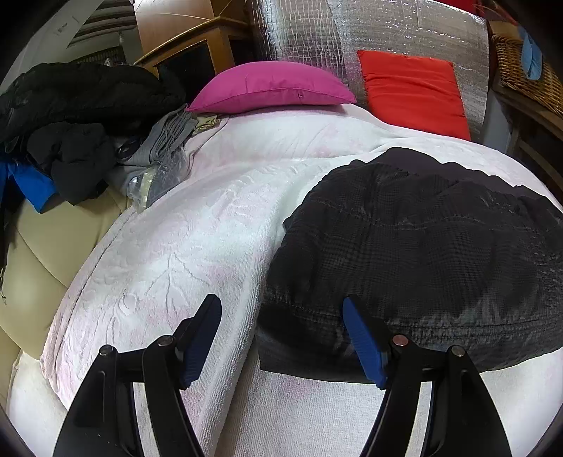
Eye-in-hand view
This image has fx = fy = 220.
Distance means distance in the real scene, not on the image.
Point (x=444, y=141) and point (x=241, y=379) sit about 647 mm from each other.
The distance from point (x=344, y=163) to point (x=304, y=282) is 312 mm.
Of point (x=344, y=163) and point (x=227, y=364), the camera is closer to point (x=227, y=364).
